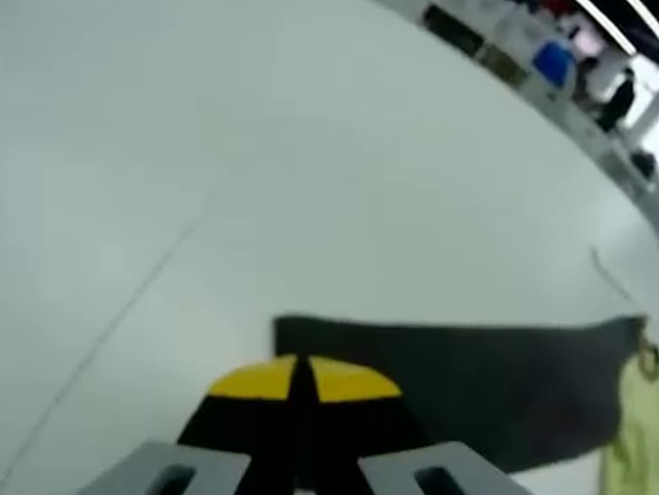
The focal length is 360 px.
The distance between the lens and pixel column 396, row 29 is sixty-two centimetres.
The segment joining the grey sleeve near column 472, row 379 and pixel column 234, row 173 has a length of nineteen centimetres.
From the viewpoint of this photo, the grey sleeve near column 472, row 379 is twenty centimetres away.
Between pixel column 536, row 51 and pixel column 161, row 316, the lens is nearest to pixel column 161, row 316.
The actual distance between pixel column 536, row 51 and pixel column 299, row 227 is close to two hundred forty-three centimetres.
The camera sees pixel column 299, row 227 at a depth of twenty-one centimetres.
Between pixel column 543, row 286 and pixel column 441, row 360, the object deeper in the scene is pixel column 543, row 286.
